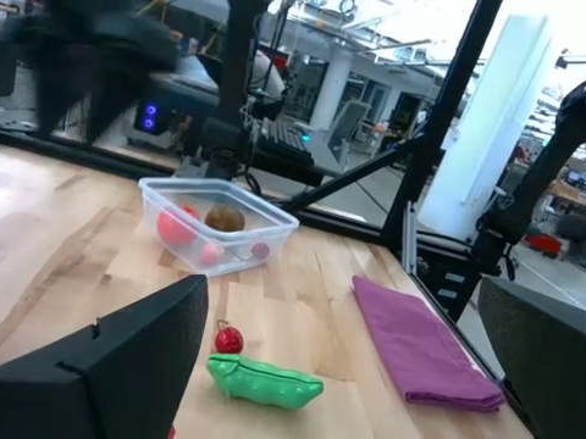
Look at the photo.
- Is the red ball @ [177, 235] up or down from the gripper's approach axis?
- Move down.
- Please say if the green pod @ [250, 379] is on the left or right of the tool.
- The green pod @ [250, 379]? left.
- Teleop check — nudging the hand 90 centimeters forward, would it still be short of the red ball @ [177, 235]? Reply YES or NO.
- NO
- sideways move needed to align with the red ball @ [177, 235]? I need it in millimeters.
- For the red ball @ [177, 235]: 178 millimeters left.
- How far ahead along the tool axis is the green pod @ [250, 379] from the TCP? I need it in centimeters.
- That'd be 15.7 centimeters.
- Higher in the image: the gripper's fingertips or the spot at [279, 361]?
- The gripper's fingertips are higher in the image.
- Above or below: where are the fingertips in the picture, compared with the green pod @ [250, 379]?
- The fingertips appear above the green pod @ [250, 379] in the picture.
